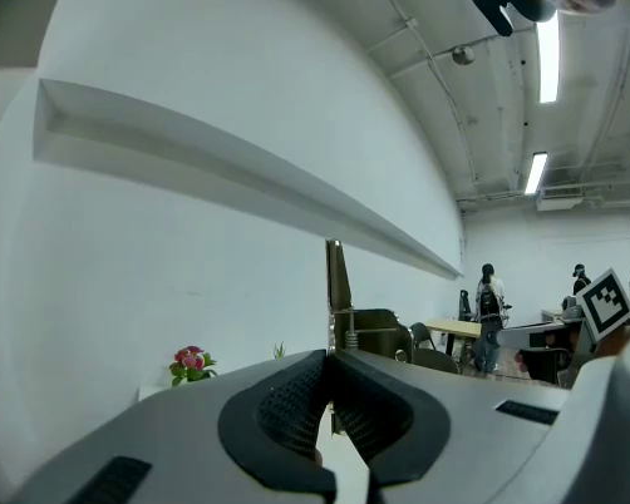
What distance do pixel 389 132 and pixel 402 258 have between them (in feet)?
3.360

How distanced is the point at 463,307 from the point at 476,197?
100.65 inches

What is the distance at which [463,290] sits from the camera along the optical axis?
3.815 m

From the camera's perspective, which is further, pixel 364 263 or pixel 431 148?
pixel 431 148

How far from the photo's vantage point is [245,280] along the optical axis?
0.640 m

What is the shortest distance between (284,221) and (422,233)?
4.179 feet

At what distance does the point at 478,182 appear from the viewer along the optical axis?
2883 millimetres

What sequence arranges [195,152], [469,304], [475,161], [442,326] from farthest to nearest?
1. [469,304]
2. [475,161]
3. [442,326]
4. [195,152]

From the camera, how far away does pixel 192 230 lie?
1.747ft

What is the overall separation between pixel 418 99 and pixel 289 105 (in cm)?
200.5

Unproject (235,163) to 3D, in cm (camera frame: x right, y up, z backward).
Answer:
(-27.9, 31.0, -61.1)

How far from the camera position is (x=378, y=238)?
126.8 cm

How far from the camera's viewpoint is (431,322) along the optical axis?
1.881 meters

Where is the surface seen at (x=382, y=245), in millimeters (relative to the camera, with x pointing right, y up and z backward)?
(477, 51, -1302)

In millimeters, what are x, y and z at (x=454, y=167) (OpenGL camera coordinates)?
(2364, 1479, -2638)

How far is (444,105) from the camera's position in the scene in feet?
5.292

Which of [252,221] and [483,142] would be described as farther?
[483,142]

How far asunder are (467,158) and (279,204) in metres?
3.284

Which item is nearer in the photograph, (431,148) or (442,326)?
(442,326)

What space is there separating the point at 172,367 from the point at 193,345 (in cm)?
12.2

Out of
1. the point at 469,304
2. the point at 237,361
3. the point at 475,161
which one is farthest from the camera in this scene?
the point at 469,304

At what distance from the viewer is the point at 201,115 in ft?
1.344

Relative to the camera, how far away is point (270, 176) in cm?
69.1
